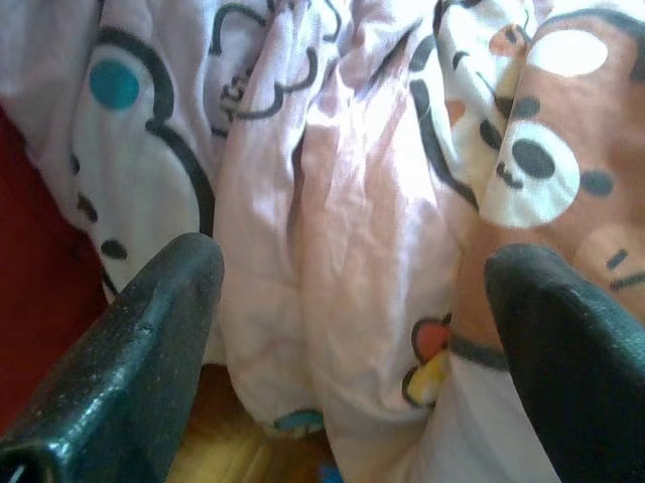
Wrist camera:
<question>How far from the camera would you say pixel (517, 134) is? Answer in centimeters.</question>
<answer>The depth is 20.4 cm.</answer>
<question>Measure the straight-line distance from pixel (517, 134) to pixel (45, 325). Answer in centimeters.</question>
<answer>Close to 38.1 cm.</answer>
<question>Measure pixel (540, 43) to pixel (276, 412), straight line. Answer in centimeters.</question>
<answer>Approximately 31.4 cm.</answer>
